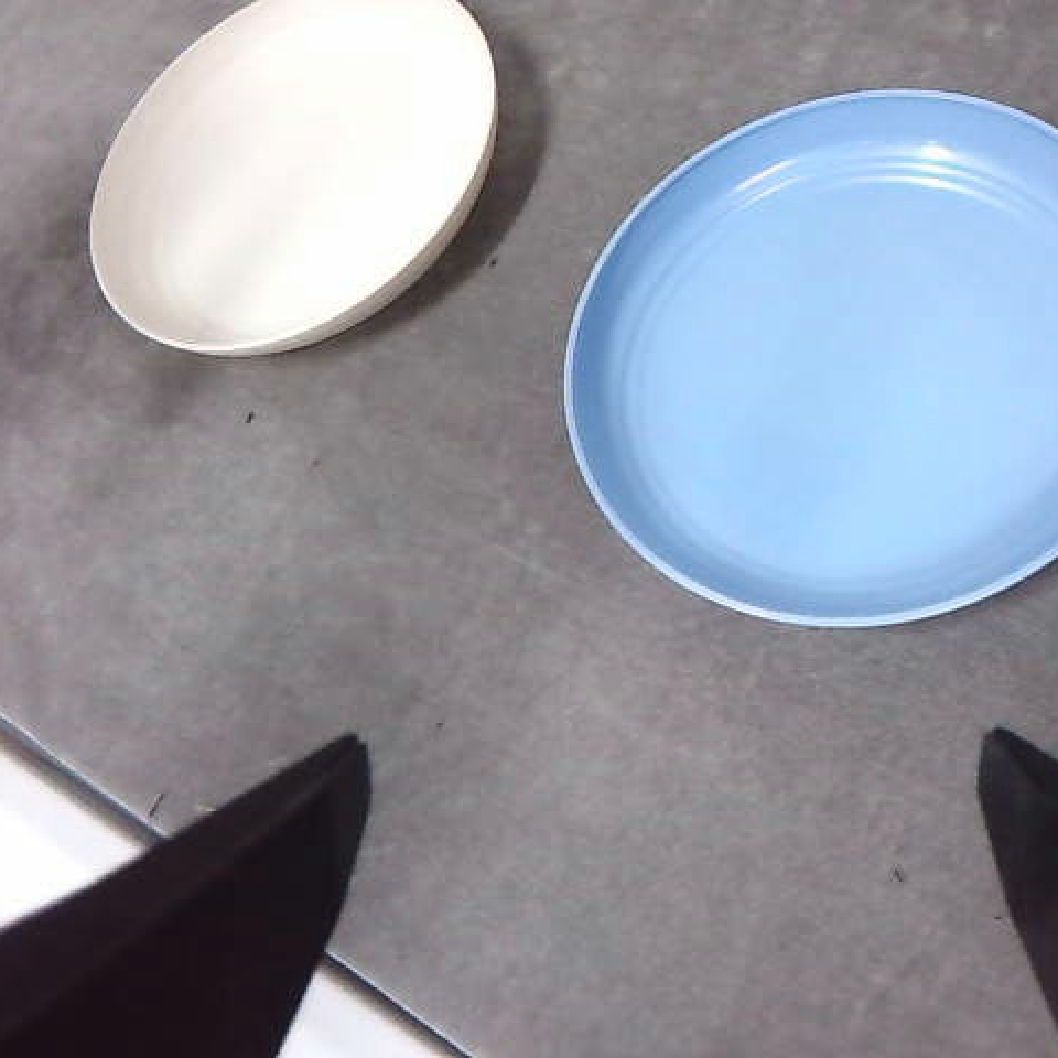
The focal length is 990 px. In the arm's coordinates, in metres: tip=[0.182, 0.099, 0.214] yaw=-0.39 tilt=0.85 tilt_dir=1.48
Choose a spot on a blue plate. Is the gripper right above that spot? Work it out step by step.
Blue plate: pixel (876, 355)
Going straight down, the gripper lands at: (881, 895)
Gap right in the picture ≈ 0.013 m
Gap up in the picture ≈ 0.176 m
Picture right, in the arm's axes = (cos(yaw), sin(yaw)) = (cos(-0.39), sin(-0.39)) = (0.925, -0.380)
Picture up, in the arm's axes = (-sin(yaw), cos(yaw)) = (0.380, 0.925)
Move = gap right × picture right + gap up × picture up = 0.013 × (0.925, -0.380) + 0.176 × (0.380, 0.925) = (0.079, 0.158) m
New position = tip + move = (0.182, 0.099) + (0.079, 0.158) = (0.261, 0.257) m
Length of the move = √(0.079² + 0.158²) = 0.177 m
Lined up (within 0.02 m)? 0.177 ≥ 0.02, so no
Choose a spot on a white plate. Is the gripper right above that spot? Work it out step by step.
White plate: pixel (294, 168)
Going straight down, the gripper lands at: (881, 895)
Gap right in the picture ≈ -0.240 m
Gap up in the picture ≈ 0.314 m
Picture right, in the arm's axes = (cos(yaw), sin(yaw)) = (cos(-0.39), sin(-0.39)) = (0.925, -0.380)
Picture up, in the arm's axes = (-sin(yaw), cos(yaw)) = (0.380, 0.925)
Move = gap right × picture right + gap up × picture up = -0.240 × (0.925, -0.380) + 0.314 × (0.380, 0.925) = (-0.103, 0.382) m
New position = tip + move = (0.182, 0.099) + (-0.103, 0.382) = (0.079, 0.481) m
Length of the move = √((-0.103)² + 0.382²) = 0.396 m
Lined up (within 0.02 m)? 0.396 ≥ 0.02, so no
